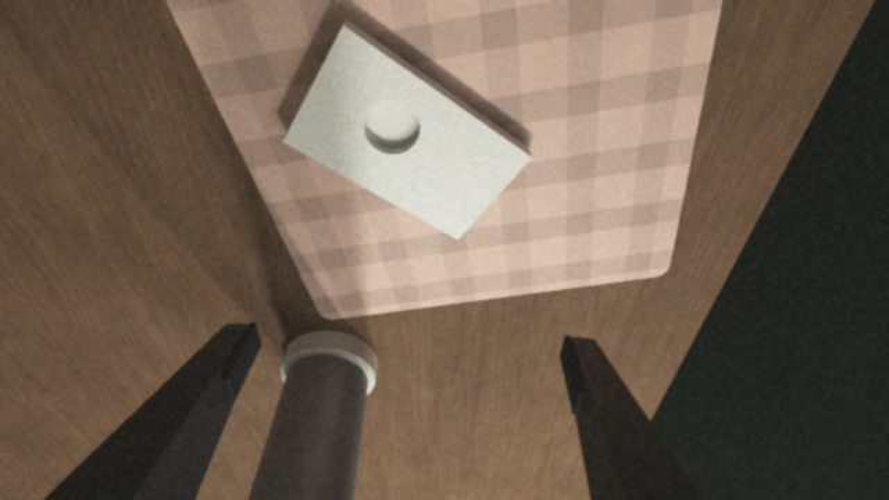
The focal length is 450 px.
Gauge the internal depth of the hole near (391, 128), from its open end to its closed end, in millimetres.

8

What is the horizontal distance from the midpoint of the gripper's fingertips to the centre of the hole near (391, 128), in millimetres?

27

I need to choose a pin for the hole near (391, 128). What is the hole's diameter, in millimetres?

36

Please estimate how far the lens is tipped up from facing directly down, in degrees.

38

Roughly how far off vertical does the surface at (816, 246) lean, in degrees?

0

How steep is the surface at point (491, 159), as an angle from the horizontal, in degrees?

0

